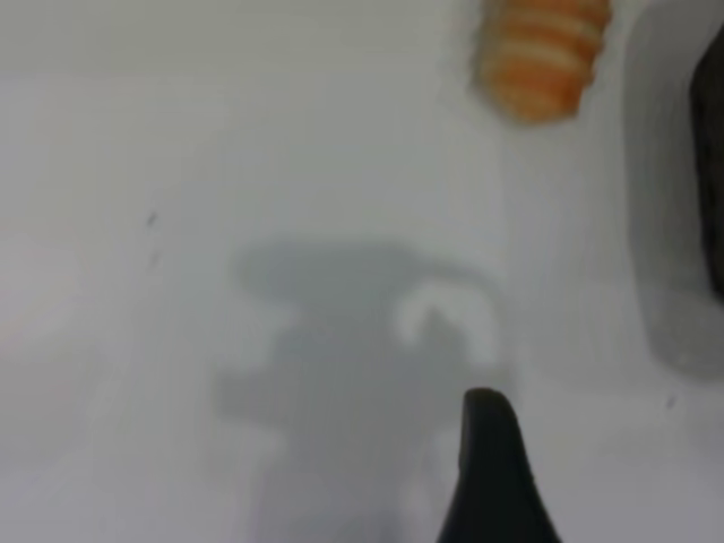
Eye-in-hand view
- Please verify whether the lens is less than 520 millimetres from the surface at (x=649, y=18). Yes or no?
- yes
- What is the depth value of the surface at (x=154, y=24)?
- That's 377 millimetres.
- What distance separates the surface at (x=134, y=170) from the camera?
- About 376 millimetres.
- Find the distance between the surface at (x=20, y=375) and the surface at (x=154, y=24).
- About 201 millimetres.
